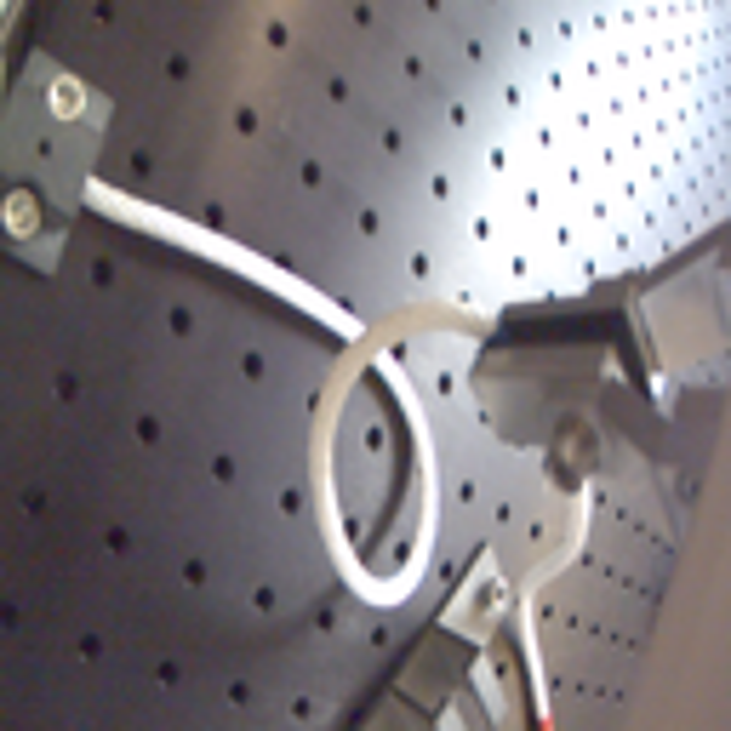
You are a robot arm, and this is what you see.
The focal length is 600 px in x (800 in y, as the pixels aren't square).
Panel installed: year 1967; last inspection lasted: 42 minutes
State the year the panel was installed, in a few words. The year 1967
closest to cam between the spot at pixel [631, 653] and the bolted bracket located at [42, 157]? The bolted bracket located at [42, 157].
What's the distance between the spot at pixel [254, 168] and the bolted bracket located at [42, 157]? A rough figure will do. 64 mm.
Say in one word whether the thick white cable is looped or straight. Looped
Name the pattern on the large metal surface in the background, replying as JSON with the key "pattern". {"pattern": "grid of small round holes"}
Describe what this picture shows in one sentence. A thick white cable curls between a bolted grey plate and a metal fixture, in front of a dark metal surface, with a thinner white wire at the lower right.
